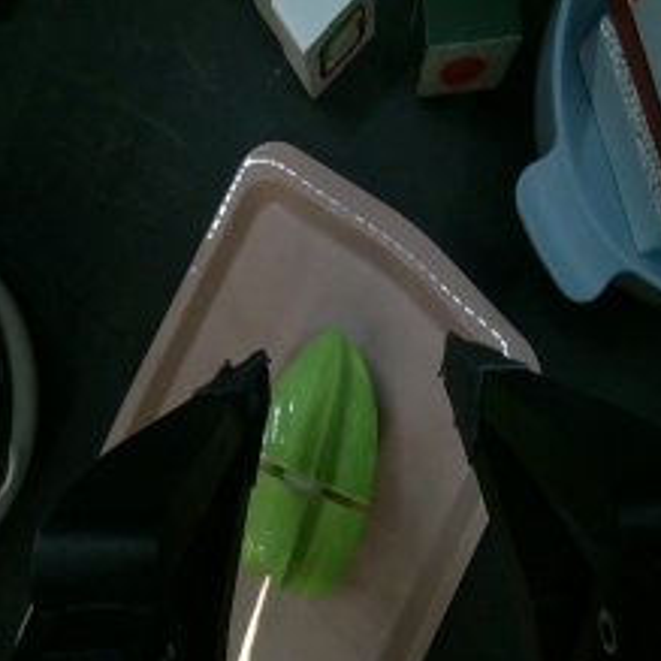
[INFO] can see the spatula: false
